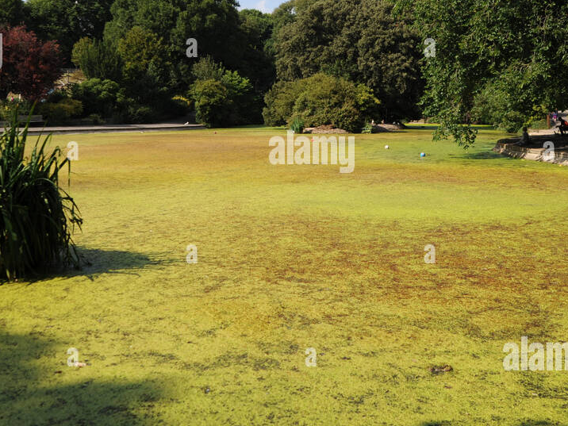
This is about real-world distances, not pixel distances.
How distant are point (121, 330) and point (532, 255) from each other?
448cm

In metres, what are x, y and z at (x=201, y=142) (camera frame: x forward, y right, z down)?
(26.80, -3.58, -3.09)

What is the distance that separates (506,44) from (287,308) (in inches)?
529

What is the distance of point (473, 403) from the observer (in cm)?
339

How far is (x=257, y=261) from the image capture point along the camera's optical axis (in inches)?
262

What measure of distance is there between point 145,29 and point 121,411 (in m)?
52.5

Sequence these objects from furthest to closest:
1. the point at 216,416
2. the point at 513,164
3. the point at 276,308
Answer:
1. the point at 513,164
2. the point at 276,308
3. the point at 216,416

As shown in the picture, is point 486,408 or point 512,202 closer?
point 486,408

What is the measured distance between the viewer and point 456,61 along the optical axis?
17.7 metres

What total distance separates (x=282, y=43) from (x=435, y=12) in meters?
27.0

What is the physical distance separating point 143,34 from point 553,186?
42114mm

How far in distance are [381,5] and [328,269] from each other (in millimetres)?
37116

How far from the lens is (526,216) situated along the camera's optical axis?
9062 millimetres

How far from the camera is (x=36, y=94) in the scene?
37.4 m

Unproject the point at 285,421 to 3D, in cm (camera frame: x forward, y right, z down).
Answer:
(324, 1, 108)

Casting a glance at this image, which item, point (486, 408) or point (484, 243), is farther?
point (484, 243)

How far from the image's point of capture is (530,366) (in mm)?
3870

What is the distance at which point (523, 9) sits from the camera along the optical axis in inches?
623

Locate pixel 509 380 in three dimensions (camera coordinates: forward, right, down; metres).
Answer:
(3.67, 1.36, 1.00)

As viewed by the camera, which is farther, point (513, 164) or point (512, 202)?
point (513, 164)

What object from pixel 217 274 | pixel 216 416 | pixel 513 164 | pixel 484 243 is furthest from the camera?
pixel 513 164

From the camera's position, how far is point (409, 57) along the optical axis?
38469 mm

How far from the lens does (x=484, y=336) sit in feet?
14.4
